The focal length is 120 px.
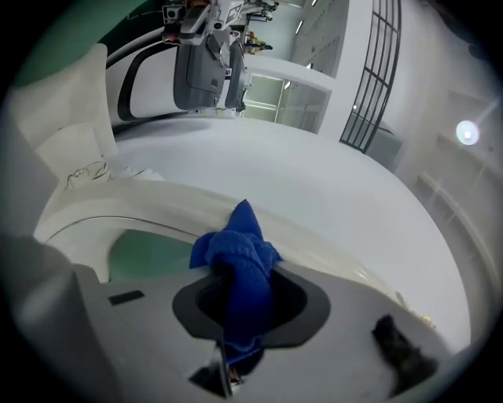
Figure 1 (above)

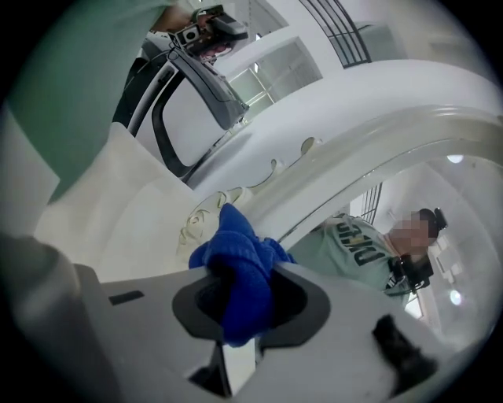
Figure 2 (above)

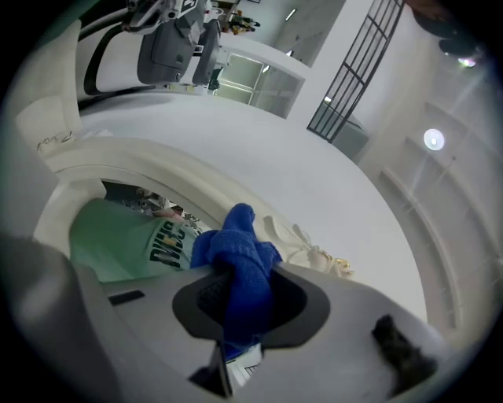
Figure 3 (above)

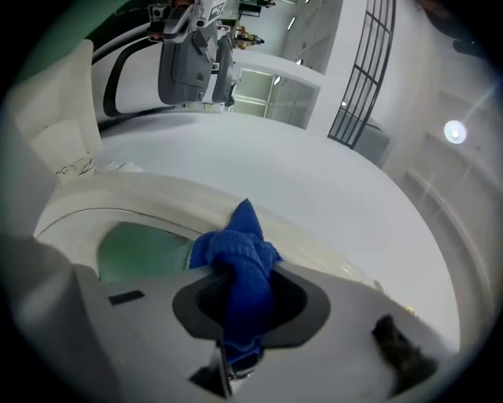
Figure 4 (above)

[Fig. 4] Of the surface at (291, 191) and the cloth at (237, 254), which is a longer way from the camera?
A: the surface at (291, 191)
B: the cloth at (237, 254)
A: the surface at (291, 191)

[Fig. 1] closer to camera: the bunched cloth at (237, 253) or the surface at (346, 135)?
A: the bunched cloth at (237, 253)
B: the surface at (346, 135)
A: the bunched cloth at (237, 253)

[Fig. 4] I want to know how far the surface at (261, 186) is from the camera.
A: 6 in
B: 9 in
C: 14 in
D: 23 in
B: 9 in

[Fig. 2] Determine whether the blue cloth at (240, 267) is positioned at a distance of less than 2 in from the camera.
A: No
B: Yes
A: No

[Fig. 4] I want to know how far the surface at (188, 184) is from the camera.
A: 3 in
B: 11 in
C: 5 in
C: 5 in

